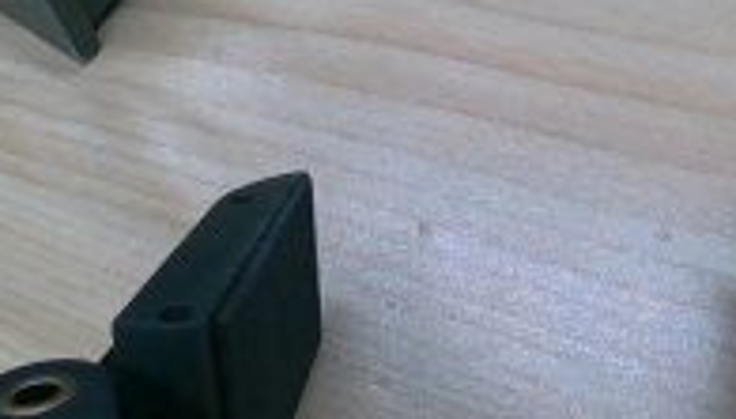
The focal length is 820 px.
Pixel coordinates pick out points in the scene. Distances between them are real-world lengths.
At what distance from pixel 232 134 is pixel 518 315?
1.98 inches

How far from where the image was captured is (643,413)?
0.097m

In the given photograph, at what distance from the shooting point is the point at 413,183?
0.384 ft

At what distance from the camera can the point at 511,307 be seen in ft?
0.348

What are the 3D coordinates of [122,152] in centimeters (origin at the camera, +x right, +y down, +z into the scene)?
(-3.5, -0.8, 12.5)

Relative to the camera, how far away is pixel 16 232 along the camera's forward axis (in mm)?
121

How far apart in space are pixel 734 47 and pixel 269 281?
0.086 m

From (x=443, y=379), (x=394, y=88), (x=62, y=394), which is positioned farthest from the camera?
(x=394, y=88)

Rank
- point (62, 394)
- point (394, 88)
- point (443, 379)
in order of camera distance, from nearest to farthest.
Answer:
point (62, 394) → point (443, 379) → point (394, 88)

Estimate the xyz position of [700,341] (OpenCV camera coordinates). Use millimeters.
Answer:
(43, 17, 101)

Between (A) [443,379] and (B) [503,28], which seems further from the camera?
(B) [503,28]

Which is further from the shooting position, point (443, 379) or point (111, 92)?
point (111, 92)

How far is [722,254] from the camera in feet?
0.348

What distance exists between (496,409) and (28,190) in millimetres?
73

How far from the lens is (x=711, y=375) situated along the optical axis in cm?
9.8

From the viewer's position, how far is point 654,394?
98mm

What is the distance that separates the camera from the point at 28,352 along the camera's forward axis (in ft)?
0.366

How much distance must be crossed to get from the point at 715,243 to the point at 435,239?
1.51 inches

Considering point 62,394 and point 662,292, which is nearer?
point 62,394

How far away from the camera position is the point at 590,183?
11.4 cm

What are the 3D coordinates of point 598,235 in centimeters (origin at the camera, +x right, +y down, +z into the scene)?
(3.2, 0.4, 11.0)

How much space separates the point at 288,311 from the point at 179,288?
0.015 meters

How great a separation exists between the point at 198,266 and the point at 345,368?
0.035 metres
